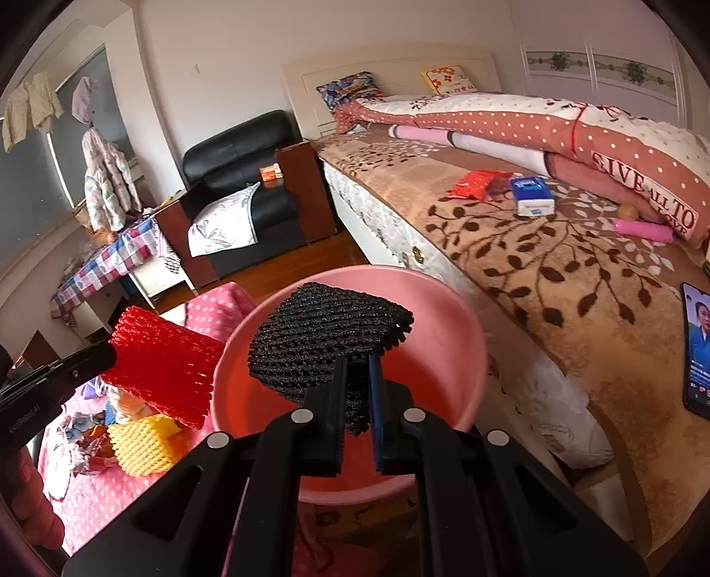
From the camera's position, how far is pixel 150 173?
1476 millimetres

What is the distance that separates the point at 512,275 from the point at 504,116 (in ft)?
1.182

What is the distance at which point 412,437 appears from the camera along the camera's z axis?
0.238ft

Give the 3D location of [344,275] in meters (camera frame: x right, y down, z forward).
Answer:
(-0.012, -0.018, 0.290)

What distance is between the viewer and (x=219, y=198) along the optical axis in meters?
1.564

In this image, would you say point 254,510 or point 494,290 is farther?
point 494,290

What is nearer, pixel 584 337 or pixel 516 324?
pixel 584 337

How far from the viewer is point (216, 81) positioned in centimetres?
132.7

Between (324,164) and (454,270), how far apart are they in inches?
43.57

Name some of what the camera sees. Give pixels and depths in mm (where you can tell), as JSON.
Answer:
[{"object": "black foam net sleeve", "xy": [328, 337]}, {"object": "bed", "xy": [532, 266], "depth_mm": 252}, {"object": "yellow foam sleeve", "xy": [142, 439], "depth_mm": 170}, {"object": "red wrapper", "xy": [477, 184], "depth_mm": 359}, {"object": "pink tube", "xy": [643, 231]}, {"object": "lit phone", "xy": [698, 350]}]

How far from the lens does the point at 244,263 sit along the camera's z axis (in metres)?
1.441

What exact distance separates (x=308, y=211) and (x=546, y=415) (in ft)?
4.475

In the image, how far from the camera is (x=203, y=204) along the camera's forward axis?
1434 millimetres

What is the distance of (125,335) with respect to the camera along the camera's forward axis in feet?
0.463

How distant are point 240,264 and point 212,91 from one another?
135.6 cm

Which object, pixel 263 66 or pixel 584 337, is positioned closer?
pixel 584 337

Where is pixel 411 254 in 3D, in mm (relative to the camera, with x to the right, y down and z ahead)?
(117, -81, 561)

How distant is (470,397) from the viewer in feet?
0.497
